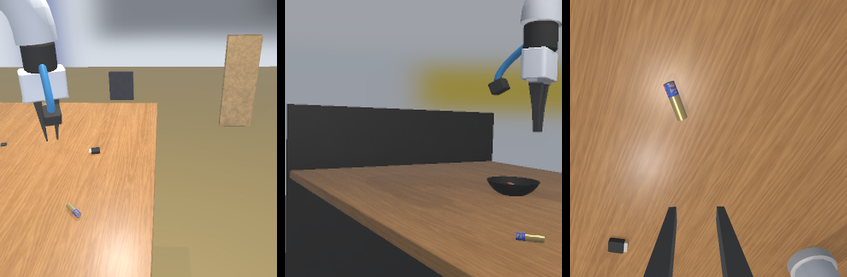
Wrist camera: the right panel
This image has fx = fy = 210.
which one closer to camera, point (643, 214) or the battery near (675, 100)?
the battery near (675, 100)
The plug near (617, 245) closer than 20 in to the lens? Answer yes or no.
yes
Work out how far point (828, 27) is from the camera's viewpoint.
10 in
Hey, which is nearer the camera, point (731, 9) or point (694, 159)?
point (731, 9)
Is point (577, 21) farther from the camera than point (650, 195), or is it the other way around?
point (650, 195)
Report the depth value at point (788, 86).
11 in
